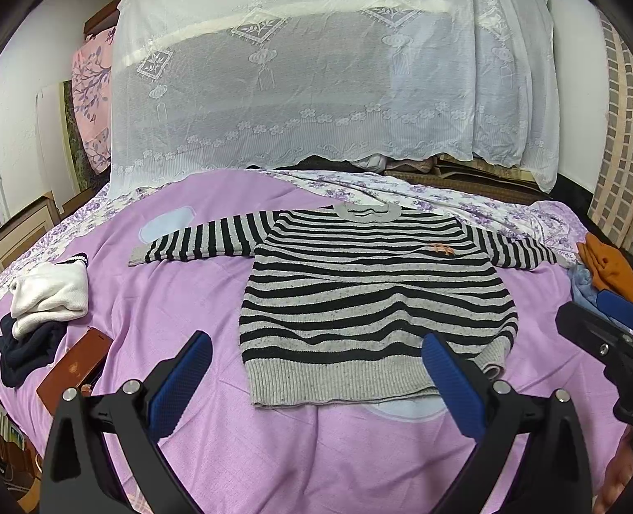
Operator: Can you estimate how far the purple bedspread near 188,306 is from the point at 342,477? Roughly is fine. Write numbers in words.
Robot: twenty-eight centimetres
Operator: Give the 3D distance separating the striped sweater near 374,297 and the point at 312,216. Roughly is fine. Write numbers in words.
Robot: twenty-nine centimetres
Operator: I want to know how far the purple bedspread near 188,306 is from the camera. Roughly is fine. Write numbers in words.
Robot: thirty-two centimetres
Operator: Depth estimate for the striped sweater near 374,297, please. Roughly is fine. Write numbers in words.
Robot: thirty-two centimetres
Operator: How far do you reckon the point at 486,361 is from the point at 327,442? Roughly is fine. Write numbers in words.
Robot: eighteen centimetres
